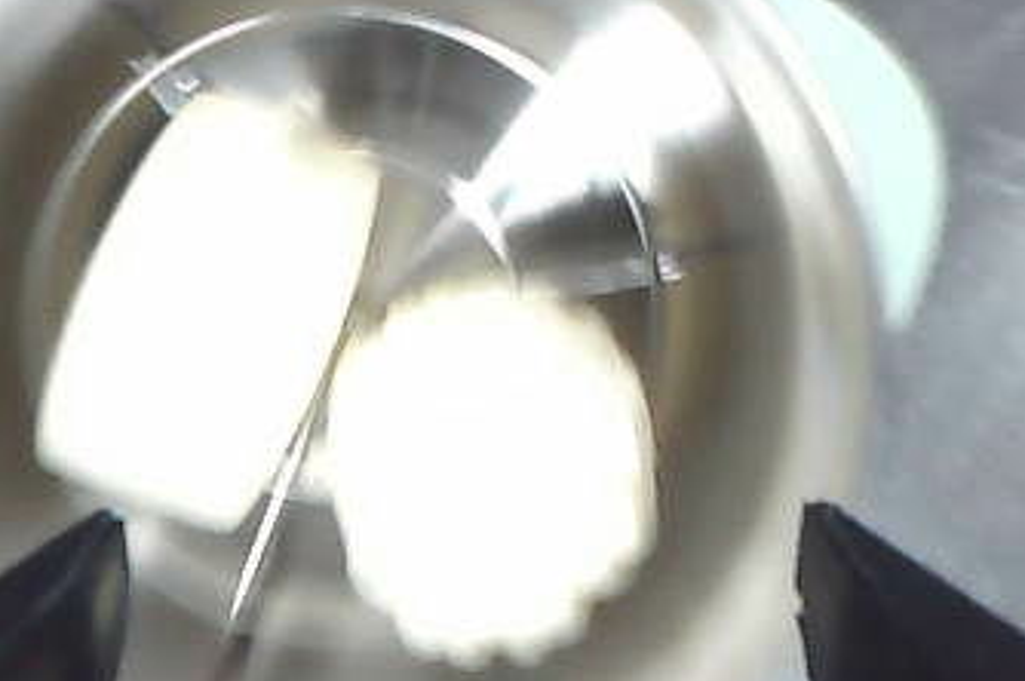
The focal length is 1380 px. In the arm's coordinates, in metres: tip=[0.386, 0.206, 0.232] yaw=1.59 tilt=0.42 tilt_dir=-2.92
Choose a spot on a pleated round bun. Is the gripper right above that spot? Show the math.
Pleated round bun: pixel (495, 467)
Going straight down, the gripper lands at: (510, 446)
Offset right in the image ~ -0.002 m
Offset up in the image ~ -0.003 m
Image right, in the arm's axes = (cos(yaw), sin(yaw)) = (cos(1.59), sin(1.59)) = (-0.019, 1.000)
Image up, in the arm's axes = (-sin(yaw), cos(yaw)) = (-1.000, -0.019)
Move = offset right * image right + offset up * image up = -0.002 * (-0.019, 1.000) + (-0.003) * (-1.000, -0.019) = (0.003, -0.002) m
Target = tip + move = (0.386, 0.206) + (0.003, -0.002) = (0.389, 0.204) m
Length of the move = sqrt(0.003**2 + (-0.002)**2) = 0.004 m
Lined up (within 0.02 m)? 0.004 < 0.02, so yes
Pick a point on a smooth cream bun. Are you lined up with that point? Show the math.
Smooth cream bun: pixel (210, 302)
Going straight down, the gripper lands at: (510, 446)
Offset right in the image ~ -0.043 m
Offset up in the image ~ 0.021 m
Image right, in the arm's axes = (cos(yaw), sin(yaw)) = (cos(1.59), sin(1.59)) = (-0.019, 1.000)
Image up, in the arm's axes = (-sin(yaw), cos(yaw)) = (-1.000, -0.019)
Move = offset right * image right + offset up * image up = -0.043 * (-0.019, 1.000) + 0.021 * (-1.000, -0.019) = (-0.020, -0.043) m
Target = tip + move = (0.386, 0.206) + (-0.020, -0.043) = (0.366, 0.163) m
Length of the move = sqrt((-0.020)**2 + (-0.043)**2) = 0.047 m
Lined up (within 0.02 m)? 0.047 >= 0.02, so no
